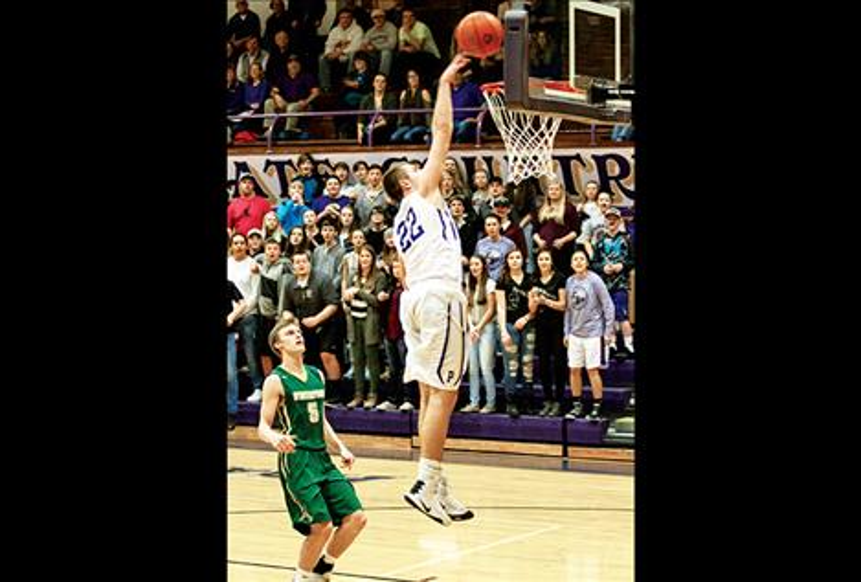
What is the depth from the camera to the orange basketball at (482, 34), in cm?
846.9
